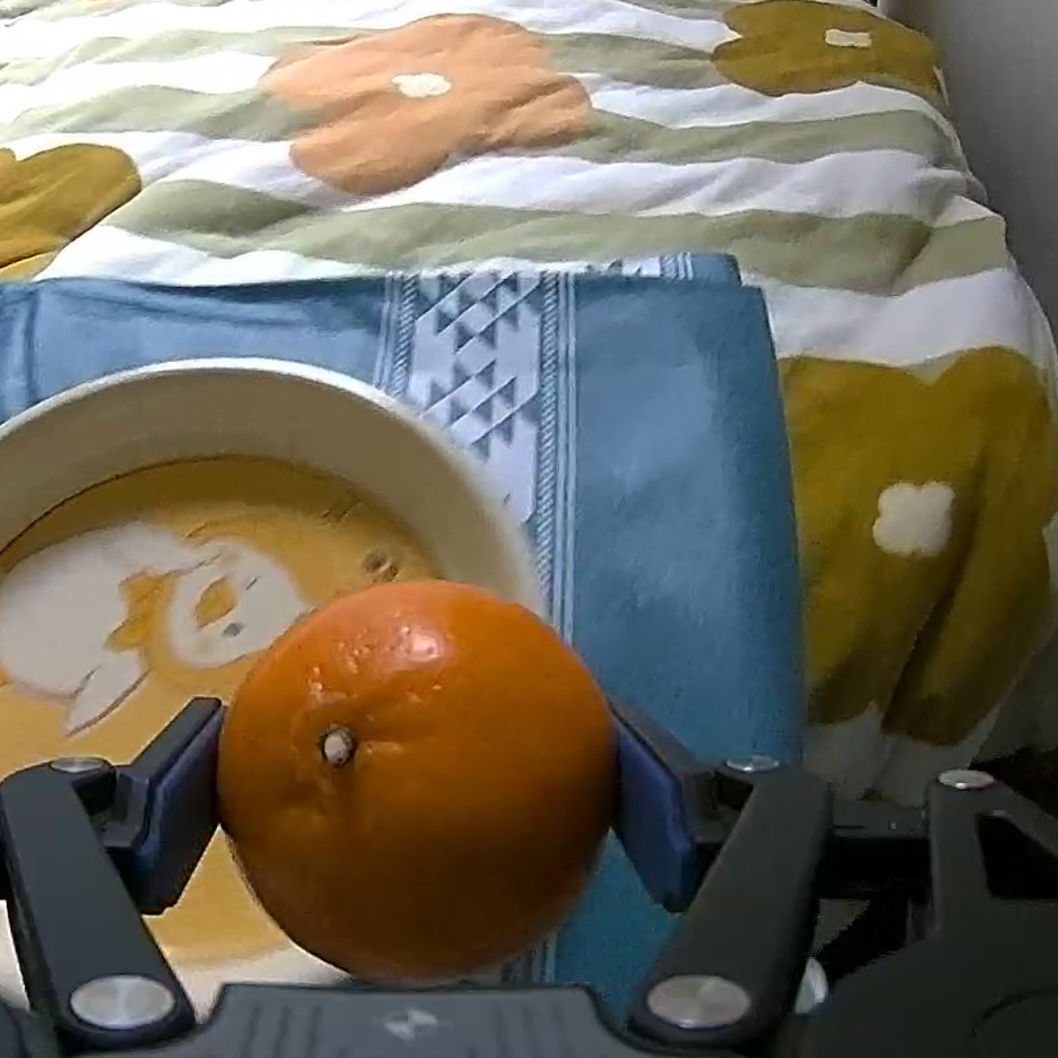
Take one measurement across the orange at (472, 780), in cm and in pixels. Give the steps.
Actual size ≈ 5.0 cm
Opposite edges: (217, 780), (613, 780)
Size in pixels = 613 - 217 = 396 px
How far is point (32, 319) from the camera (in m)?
0.379
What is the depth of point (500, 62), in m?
0.824
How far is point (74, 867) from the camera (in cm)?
7.7
